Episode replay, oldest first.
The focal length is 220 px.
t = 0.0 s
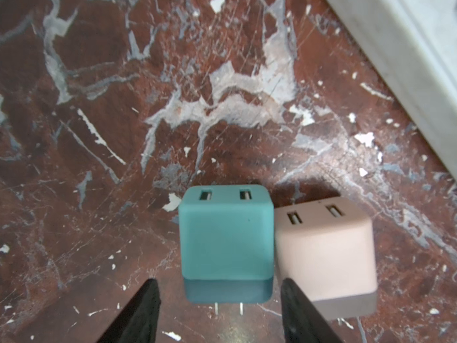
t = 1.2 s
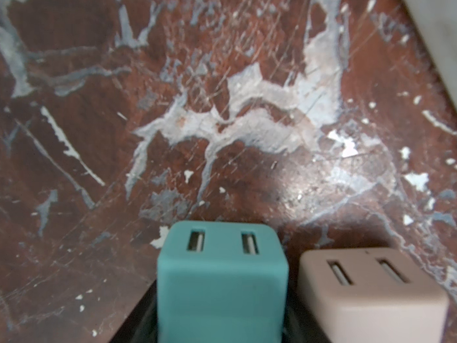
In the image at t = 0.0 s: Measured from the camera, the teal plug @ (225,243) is 9.2 cm away.
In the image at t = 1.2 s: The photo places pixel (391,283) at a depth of 7.4 cm.
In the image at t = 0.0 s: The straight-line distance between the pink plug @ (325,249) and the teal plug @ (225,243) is 4.1 cm.
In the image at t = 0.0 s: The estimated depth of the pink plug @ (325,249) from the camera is 9.2 cm.
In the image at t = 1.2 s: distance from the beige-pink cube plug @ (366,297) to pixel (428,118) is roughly 6.0 cm
